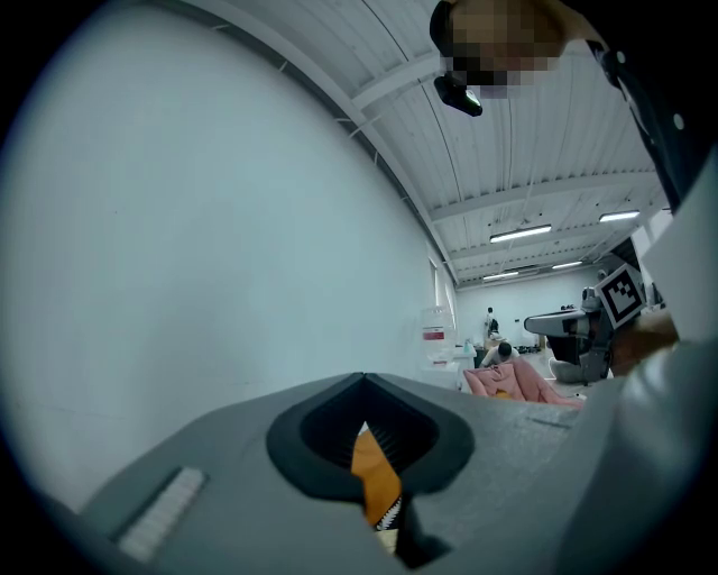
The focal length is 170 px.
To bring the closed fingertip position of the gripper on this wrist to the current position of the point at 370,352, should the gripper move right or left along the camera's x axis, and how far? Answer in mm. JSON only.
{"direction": "right", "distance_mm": 48}

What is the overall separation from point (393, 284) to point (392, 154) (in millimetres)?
1195

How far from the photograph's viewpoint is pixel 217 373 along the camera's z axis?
324 millimetres

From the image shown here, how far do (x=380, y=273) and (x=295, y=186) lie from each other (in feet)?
2.364

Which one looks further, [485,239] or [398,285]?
[485,239]

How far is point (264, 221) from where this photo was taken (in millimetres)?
508

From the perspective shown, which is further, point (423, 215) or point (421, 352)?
point (423, 215)

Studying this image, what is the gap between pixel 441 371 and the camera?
1084 mm

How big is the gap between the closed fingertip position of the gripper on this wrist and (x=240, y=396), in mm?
474

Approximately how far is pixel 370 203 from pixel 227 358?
4.076 feet

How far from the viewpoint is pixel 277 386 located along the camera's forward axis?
445 mm

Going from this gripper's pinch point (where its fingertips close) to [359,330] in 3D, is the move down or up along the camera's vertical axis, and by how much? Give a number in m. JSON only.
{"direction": "down", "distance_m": 0.159}

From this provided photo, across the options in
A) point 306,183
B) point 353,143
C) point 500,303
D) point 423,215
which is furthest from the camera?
point 500,303

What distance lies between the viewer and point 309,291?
0.622 metres

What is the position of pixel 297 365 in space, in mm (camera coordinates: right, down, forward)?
(-210, 260, 521)

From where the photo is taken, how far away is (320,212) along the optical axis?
73.8cm

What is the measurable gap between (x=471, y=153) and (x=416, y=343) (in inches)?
81.26

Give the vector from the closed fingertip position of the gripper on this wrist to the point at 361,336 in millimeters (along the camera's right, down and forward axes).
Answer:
(-1, 191, 733)

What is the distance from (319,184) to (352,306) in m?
0.633

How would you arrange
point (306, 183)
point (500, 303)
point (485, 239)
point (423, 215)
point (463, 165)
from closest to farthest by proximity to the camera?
point (306, 183), point (463, 165), point (423, 215), point (485, 239), point (500, 303)

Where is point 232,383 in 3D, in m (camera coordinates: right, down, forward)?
(-0.335, 0.250, 0.348)

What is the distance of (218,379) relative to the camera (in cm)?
32.2

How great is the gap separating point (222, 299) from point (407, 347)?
129.2 cm

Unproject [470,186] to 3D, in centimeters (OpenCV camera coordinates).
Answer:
(142.4, -131.3, 177.1)

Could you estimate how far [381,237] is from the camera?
123.5cm

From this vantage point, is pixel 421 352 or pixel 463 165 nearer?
pixel 421 352

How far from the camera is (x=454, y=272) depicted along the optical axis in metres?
4.295
